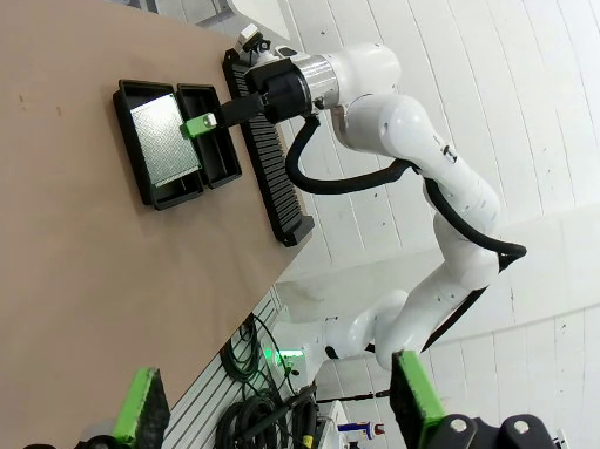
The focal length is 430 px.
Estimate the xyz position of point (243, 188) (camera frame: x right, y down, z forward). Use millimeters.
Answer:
(-116, -76, 871)

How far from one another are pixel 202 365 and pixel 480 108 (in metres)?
1.904

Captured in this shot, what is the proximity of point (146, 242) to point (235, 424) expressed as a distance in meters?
0.521

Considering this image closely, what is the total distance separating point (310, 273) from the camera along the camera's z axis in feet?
7.578

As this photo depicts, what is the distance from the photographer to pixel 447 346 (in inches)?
90.21

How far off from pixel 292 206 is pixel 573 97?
168.4 cm

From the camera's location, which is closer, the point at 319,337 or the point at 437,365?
the point at 319,337

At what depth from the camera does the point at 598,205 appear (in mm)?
1848

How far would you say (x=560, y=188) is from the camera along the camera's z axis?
1924mm

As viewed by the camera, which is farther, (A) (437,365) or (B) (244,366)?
(A) (437,365)

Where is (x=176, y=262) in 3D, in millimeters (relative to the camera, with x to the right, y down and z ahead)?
(-180, 54, 602)

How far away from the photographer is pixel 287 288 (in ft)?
7.633

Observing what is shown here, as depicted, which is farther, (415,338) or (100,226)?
(415,338)

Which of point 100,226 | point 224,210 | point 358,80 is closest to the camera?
point 100,226

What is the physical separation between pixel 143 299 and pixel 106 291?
0.066 metres

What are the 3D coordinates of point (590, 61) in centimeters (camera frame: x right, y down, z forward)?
(147.3, -83.7, 168.7)

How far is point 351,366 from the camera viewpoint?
235.0cm

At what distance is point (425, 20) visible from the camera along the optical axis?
1910 mm

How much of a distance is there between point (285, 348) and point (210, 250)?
1.673ft

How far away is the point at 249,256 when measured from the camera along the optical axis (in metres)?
0.832

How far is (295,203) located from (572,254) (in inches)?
67.41

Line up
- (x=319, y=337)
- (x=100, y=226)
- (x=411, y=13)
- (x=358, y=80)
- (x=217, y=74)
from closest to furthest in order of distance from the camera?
(x=100, y=226)
(x=358, y=80)
(x=217, y=74)
(x=319, y=337)
(x=411, y=13)

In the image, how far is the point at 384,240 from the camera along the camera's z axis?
2165mm
